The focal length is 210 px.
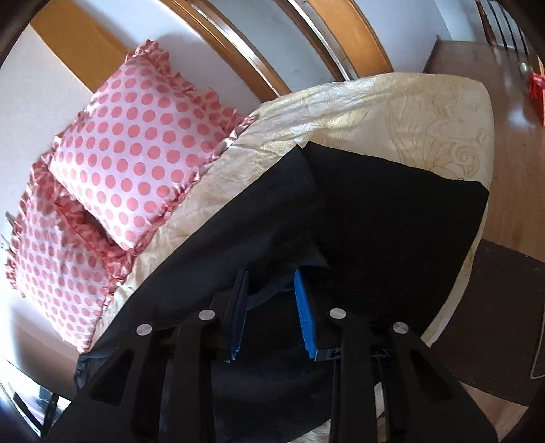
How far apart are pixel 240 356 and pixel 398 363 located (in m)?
0.096

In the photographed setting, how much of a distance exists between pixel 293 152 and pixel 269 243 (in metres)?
0.103

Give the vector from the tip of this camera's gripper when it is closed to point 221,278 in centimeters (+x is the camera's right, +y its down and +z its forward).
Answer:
(-4.2, 0.9, 3.2)

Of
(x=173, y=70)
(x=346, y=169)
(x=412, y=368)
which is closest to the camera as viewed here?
(x=412, y=368)

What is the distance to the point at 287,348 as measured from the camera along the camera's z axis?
10.1 cm

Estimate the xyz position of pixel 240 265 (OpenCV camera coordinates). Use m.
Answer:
(-0.023, 0.033, 0.154)

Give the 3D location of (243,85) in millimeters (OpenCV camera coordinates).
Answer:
(-90, -432, 560)

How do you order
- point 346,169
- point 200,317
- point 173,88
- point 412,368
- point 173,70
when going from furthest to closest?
point 173,70, point 173,88, point 346,169, point 200,317, point 412,368

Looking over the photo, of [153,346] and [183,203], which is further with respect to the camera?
[183,203]

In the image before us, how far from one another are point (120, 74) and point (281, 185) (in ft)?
1.589

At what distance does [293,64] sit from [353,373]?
8.129ft

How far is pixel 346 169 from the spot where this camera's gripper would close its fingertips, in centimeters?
9.6

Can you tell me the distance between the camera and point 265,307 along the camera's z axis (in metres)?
0.128

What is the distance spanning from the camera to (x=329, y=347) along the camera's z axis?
61mm

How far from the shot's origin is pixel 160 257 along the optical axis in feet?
0.979

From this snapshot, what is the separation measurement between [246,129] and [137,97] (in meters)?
0.255

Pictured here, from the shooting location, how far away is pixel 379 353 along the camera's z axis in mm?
59

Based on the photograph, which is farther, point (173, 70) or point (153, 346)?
point (173, 70)

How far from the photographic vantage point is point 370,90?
0.661ft

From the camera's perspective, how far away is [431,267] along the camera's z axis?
7.8 cm

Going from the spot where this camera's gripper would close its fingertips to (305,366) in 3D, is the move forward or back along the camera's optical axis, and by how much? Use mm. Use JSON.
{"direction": "back", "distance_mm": 41}

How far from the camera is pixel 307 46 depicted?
177.3 cm

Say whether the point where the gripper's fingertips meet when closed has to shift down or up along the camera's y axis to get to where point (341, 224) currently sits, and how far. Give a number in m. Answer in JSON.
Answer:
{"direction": "up", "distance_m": 0.035}

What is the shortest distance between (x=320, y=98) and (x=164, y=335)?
0.329 m

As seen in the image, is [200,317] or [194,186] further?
[194,186]

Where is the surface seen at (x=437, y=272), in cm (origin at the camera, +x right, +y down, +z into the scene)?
(7.9, 2.4, 7.5)

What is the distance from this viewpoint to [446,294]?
0.222 feet
